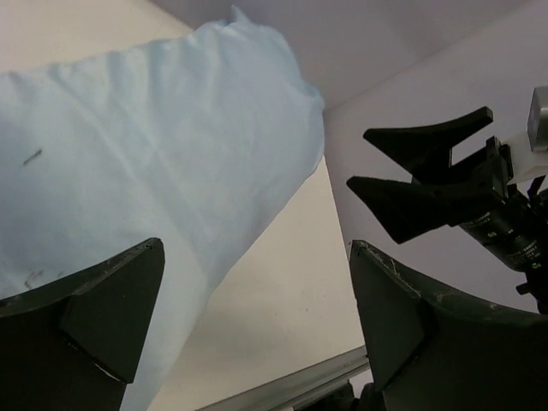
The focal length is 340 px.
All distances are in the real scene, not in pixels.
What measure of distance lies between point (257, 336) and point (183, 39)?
466 millimetres

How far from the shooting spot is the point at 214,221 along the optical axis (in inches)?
14.00

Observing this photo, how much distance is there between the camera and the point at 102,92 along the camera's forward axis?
0.990 feet

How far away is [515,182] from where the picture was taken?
291 mm

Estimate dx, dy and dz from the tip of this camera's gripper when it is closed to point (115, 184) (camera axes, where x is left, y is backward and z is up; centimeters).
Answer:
(12.4, -13.4, 3.7)

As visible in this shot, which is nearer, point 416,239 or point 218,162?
point 218,162

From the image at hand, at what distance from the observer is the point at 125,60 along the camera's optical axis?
34.0 centimetres

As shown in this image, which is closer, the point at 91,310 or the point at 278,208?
the point at 91,310

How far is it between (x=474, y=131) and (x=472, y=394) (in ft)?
1.103

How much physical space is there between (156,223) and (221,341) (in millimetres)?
286

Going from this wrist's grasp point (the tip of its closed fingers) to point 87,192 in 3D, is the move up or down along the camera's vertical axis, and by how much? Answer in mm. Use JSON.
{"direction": "up", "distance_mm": 30}

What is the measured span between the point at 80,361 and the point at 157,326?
230 millimetres

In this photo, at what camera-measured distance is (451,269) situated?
0.788 m

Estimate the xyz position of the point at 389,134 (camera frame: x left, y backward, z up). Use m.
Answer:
(-0.134, -0.368, 0.081)

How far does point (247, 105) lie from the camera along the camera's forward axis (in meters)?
0.431

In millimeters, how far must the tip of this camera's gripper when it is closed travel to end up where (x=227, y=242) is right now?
230

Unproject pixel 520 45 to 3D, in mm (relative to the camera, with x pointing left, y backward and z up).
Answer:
(-575, -758, 371)

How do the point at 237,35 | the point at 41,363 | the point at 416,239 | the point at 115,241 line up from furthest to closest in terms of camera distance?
the point at 416,239
the point at 237,35
the point at 115,241
the point at 41,363

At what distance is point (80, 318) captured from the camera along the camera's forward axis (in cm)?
8.5

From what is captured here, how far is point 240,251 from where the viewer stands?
41.0 cm

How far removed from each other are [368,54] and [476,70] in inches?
10.29

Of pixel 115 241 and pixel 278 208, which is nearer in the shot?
pixel 115 241

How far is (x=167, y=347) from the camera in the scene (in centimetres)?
30.6

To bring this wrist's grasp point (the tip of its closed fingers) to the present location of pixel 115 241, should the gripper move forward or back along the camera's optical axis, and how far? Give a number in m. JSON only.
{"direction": "forward", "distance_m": 0.129}

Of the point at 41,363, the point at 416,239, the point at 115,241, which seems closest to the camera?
the point at 41,363

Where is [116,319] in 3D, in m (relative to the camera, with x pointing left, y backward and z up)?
(0.048, -0.105, -0.035)

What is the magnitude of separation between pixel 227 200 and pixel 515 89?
2.497ft
